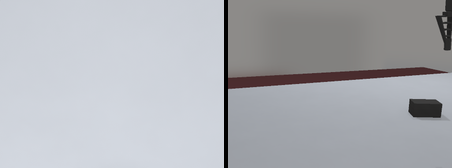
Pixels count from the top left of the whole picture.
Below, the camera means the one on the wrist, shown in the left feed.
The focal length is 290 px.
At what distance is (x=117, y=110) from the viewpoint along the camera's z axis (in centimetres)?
28.1

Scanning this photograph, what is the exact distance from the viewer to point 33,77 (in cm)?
27.8

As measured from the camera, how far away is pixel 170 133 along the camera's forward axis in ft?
0.933

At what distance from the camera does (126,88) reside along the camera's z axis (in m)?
0.273

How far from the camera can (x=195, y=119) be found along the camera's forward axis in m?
0.277

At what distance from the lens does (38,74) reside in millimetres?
276

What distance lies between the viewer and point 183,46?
0.842ft
